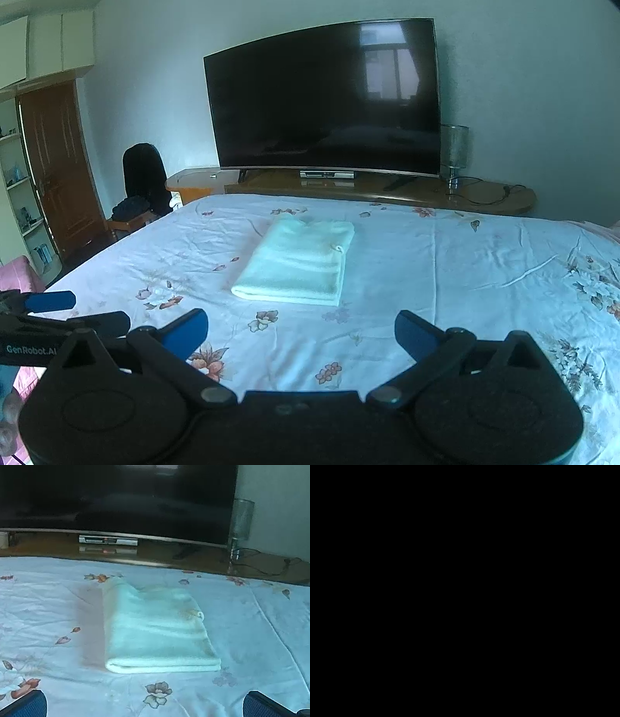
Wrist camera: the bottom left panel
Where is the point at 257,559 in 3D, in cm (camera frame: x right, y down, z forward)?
(49.8, -16.2, 140.5)

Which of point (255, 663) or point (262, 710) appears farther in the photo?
point (255, 663)

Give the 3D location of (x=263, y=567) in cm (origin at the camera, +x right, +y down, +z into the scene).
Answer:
(49.6, -11.2, 131.2)

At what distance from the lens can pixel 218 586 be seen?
0.813 m

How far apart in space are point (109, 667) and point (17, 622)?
0.228 meters

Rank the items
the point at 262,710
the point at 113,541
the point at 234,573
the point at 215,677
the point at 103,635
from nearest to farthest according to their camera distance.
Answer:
1. the point at 262,710
2. the point at 215,677
3. the point at 103,635
4. the point at 234,573
5. the point at 113,541

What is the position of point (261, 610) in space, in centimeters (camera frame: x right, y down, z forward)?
(26.0, 4.4, 70.2)

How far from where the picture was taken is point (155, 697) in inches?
15.93

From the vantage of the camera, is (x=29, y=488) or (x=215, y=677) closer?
(x=215, y=677)

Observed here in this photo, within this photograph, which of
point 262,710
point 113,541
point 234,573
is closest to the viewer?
point 262,710

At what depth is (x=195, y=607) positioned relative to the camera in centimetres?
60.4

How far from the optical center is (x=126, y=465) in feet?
3.979

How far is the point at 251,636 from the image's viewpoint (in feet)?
1.914

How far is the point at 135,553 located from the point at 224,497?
47.2 centimetres

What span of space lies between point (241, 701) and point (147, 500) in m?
1.039

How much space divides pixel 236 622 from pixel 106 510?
884 mm

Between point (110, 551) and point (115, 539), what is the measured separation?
0.061 m

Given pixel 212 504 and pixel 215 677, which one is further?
pixel 212 504

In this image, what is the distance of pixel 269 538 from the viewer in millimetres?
1520

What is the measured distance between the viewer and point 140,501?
127.4 cm

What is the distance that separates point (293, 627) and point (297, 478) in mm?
1091

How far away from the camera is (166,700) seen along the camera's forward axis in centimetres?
40.0

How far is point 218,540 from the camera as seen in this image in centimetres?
131.4
